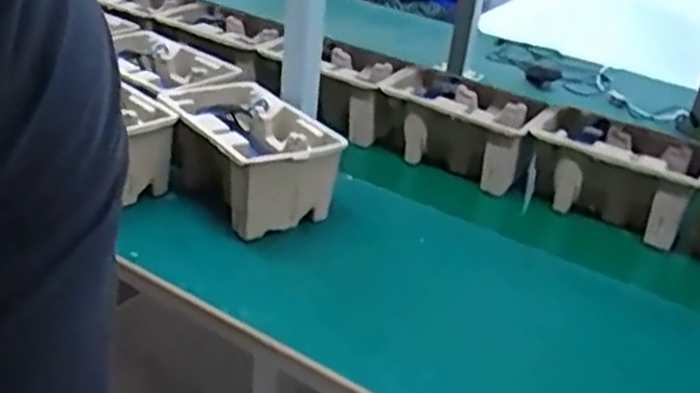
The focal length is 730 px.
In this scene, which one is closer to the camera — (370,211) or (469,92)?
(370,211)

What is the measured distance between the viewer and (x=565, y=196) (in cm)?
100.5

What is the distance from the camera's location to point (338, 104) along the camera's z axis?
1.140 metres

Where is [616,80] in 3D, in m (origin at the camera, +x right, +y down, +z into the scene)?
(0.538, -0.233, 1.473)

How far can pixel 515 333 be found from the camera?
37.03 inches

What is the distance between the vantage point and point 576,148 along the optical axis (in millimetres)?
976

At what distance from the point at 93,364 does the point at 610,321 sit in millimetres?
743

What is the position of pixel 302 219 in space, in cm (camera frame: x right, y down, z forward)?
(-5.8, 2.9, 89.0)

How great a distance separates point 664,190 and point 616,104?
20.93 inches

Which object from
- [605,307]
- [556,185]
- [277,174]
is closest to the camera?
[277,174]

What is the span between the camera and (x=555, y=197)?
3.356 feet

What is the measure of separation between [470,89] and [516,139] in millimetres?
133

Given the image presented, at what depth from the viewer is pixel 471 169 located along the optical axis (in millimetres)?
1037

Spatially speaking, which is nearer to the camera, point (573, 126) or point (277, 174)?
point (277, 174)

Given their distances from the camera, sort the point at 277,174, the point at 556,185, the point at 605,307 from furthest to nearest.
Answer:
1. the point at 556,185
2. the point at 605,307
3. the point at 277,174

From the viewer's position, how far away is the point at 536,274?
3.022ft

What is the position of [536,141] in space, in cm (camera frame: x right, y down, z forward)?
(25.1, -7.4, 98.0)

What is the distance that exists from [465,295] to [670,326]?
246mm

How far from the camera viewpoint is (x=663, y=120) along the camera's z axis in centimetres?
133.4

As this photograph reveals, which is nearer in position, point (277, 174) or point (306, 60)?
point (277, 174)

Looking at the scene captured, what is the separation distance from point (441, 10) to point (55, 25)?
2.094 m

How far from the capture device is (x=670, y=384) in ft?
2.872
